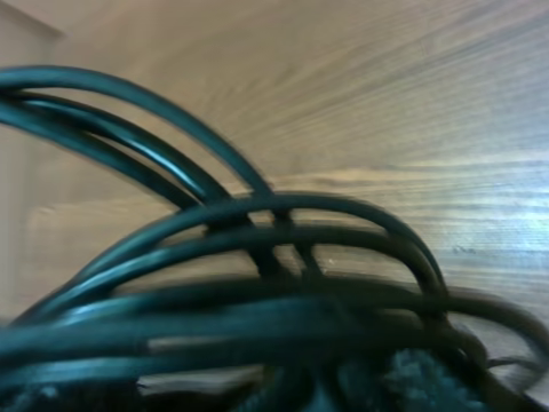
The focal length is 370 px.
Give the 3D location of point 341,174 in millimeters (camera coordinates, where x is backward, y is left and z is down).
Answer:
(-345, -62, -29)

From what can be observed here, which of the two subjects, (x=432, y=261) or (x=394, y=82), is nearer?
(x=432, y=261)

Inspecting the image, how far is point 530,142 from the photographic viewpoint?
26.1cm

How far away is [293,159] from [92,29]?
56.9 cm

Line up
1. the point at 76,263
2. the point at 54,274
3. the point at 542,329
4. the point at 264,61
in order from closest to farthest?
the point at 542,329
the point at 264,61
the point at 76,263
the point at 54,274

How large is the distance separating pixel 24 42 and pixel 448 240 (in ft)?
3.05

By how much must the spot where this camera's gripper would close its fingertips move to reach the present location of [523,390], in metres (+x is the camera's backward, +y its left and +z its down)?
(-0.149, -0.165, 0.087)

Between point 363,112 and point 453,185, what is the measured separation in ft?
0.34

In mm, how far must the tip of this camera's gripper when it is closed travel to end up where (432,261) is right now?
228

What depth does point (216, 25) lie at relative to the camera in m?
0.48

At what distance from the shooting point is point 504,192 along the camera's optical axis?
26.6 cm

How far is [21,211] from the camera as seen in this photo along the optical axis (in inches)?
30.36

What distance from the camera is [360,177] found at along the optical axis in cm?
33.2

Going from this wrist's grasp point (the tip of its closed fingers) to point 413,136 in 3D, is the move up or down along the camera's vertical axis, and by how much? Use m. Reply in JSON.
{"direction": "up", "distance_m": 0.092}

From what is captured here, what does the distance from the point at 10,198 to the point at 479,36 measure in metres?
0.86

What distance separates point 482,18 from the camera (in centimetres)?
29.1

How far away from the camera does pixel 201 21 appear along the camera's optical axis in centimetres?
50.1

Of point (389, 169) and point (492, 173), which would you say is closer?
point (492, 173)

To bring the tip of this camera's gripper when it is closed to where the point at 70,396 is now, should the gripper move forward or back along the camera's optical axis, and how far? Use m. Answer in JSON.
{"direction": "back", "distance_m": 0.032}

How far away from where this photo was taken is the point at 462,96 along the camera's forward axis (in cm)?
29.2

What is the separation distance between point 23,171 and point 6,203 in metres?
0.08

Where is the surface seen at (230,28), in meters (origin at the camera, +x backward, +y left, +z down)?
(-0.464, 0.055, -0.224)

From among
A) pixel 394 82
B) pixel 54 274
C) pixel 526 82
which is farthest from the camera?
pixel 54 274

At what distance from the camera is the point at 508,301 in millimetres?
255

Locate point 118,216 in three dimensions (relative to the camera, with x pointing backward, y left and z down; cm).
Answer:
(-55.3, 23.4, 1.6)

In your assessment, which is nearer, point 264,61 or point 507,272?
point 507,272

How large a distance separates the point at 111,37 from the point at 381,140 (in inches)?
21.85
